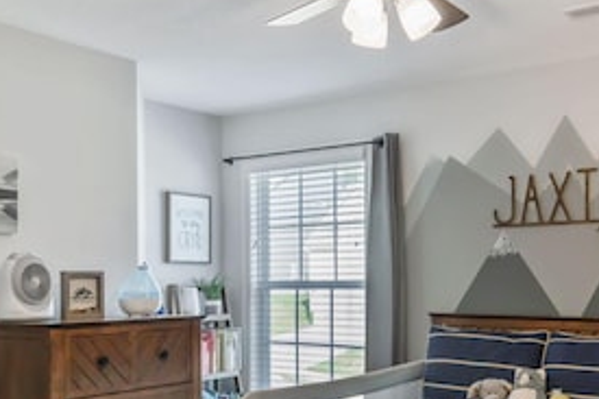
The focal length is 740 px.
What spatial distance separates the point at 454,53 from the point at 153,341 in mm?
1879

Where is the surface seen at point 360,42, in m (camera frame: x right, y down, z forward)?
(0.18, -0.45, 2.21)

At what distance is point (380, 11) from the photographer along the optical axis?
2.08 metres

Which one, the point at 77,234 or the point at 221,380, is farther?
the point at 221,380

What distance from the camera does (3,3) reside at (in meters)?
2.93

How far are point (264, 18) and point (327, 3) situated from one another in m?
0.91

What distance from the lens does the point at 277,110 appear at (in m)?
4.61

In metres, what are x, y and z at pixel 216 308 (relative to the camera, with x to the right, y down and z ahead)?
(-0.50, 0.67, 4.49)

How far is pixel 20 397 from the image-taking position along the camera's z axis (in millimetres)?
2767

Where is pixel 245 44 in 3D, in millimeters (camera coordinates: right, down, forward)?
(-234, -674, 3379)

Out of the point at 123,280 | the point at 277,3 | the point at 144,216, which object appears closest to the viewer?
the point at 277,3

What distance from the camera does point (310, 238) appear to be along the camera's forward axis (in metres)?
4.43

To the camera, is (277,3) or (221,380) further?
(221,380)

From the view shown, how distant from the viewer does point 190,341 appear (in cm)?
320

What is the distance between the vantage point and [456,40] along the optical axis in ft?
10.8

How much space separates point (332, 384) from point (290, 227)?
1578 millimetres

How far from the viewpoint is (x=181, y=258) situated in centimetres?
444

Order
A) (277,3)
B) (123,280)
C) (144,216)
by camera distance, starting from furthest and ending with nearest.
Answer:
(144,216) → (123,280) → (277,3)

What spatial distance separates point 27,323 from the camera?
282cm

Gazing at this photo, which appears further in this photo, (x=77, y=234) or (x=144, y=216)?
(x=144, y=216)

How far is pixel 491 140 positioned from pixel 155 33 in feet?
5.61

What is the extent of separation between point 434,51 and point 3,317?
217 cm

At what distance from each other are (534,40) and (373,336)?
5.61ft
